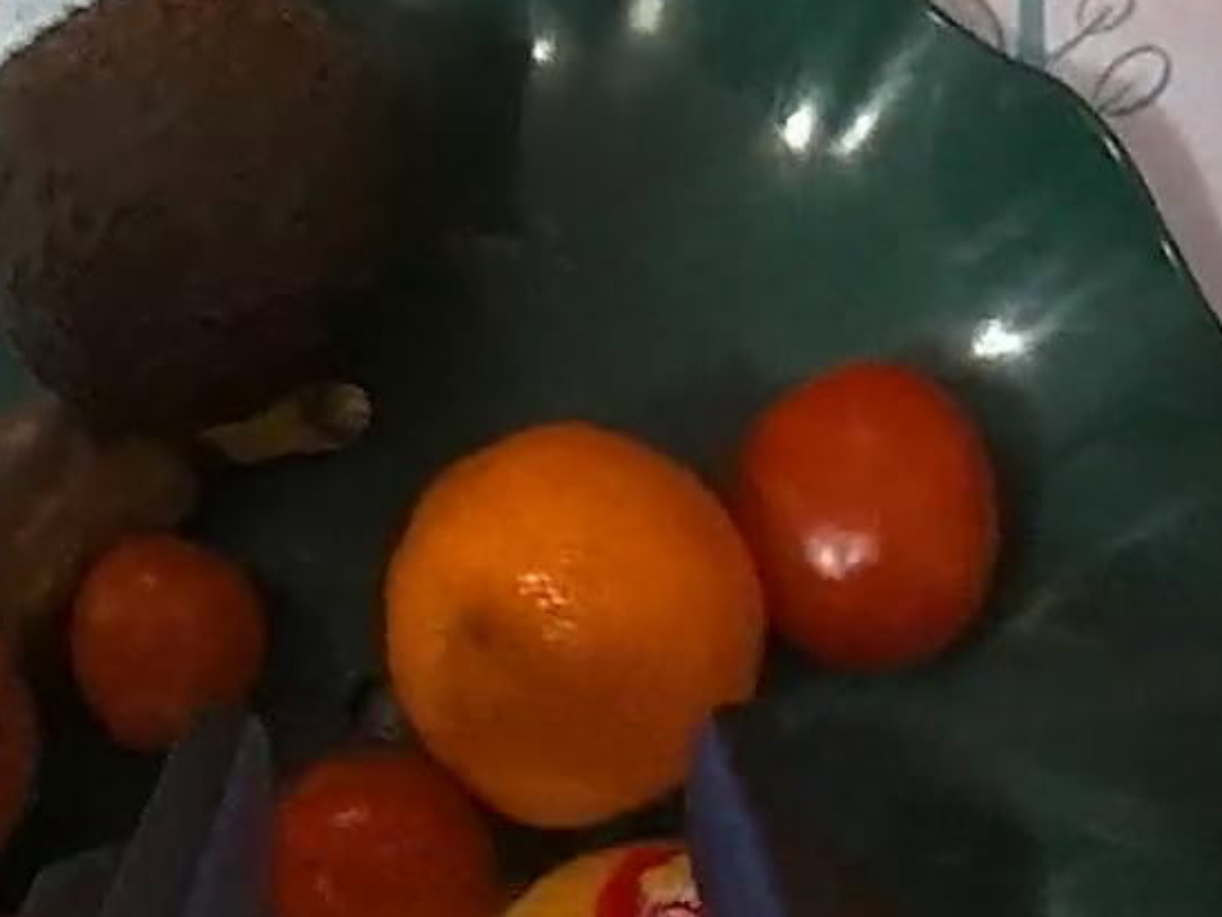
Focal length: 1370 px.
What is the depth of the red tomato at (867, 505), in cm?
16.5
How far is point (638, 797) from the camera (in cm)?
15.2
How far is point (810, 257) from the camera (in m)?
0.18
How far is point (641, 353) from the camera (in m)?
0.19
